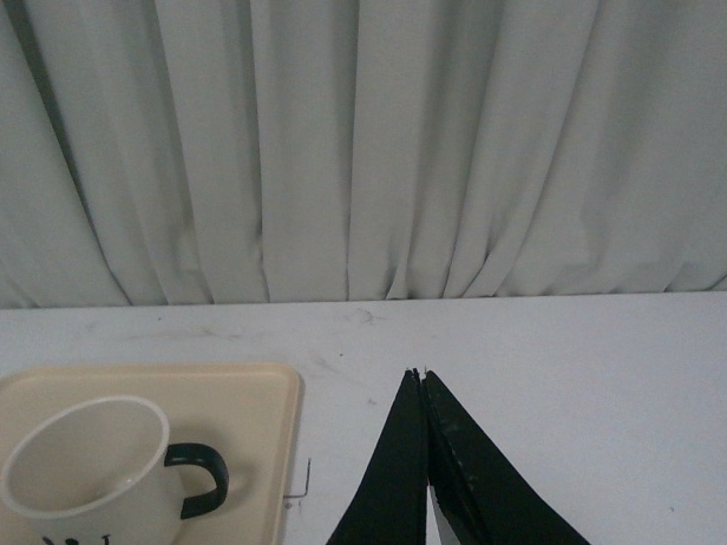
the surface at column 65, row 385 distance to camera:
47.1 centimeters
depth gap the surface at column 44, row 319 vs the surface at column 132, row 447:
21.4 centimeters
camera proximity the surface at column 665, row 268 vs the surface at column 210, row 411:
The surface at column 210, row 411
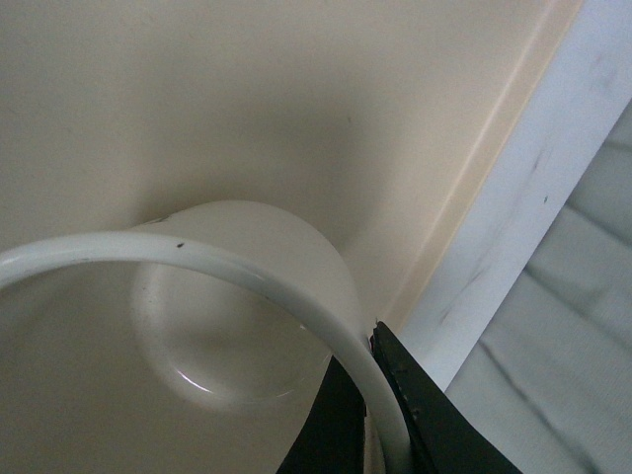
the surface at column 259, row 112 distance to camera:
14.0 centimeters
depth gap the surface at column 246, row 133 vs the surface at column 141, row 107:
2.0 centimeters
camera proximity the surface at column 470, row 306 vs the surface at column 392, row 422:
The surface at column 392, row 422
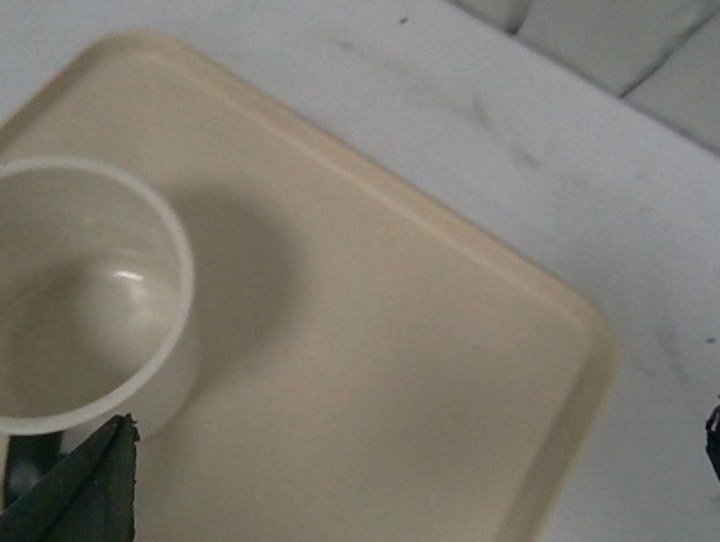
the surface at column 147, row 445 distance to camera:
29.0 centimeters
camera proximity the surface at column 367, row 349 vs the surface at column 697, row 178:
The surface at column 367, row 349
